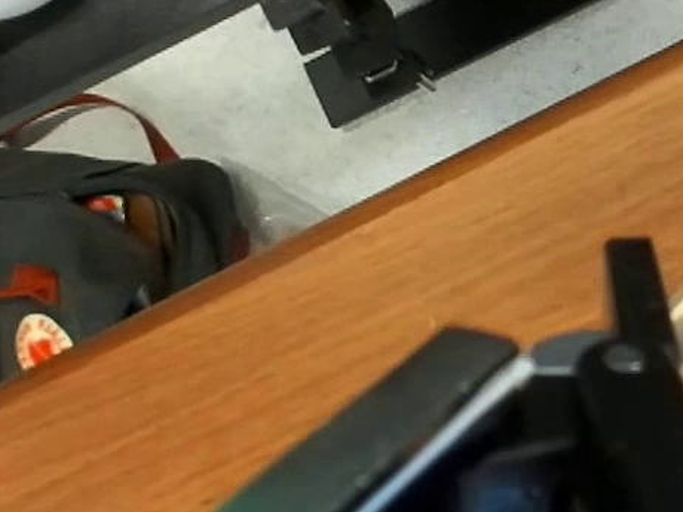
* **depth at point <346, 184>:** 113 centimeters
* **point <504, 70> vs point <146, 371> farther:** point <504, 70>
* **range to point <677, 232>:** 31 centimeters
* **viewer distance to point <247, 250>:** 112 centimeters
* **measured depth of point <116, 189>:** 104 centimeters
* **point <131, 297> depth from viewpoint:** 100 centimeters
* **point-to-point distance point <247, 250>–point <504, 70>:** 31 centimeters
